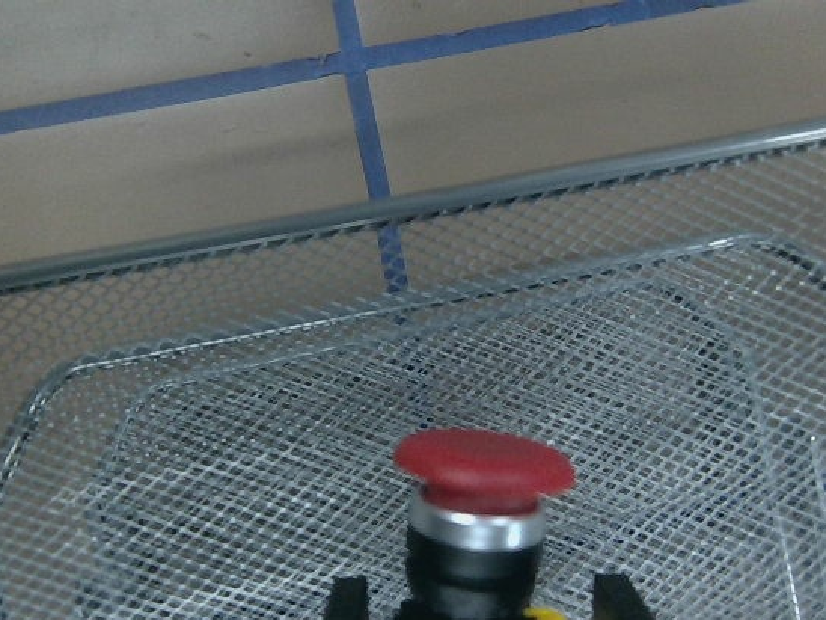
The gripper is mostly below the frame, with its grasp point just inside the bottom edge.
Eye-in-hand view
Question: To center the red cap on the gripper's axis, what sideways and vertical motion is required? In centimeters, please.
Answer: 0.1 to the left, 3.3 up

Question: How far from the camera would you say the red cap is? In centimeters, please.
Answer: 15.9

